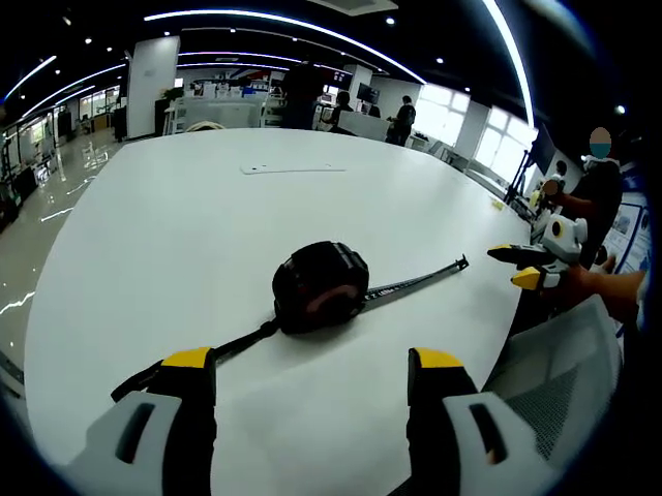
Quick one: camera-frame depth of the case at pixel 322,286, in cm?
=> 16.1 cm
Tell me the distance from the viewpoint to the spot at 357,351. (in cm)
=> 19.9 cm
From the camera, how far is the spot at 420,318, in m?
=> 0.246 m
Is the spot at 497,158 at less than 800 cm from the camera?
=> Yes
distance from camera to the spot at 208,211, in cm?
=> 32.0 cm
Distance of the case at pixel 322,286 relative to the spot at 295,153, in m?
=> 0.596 m
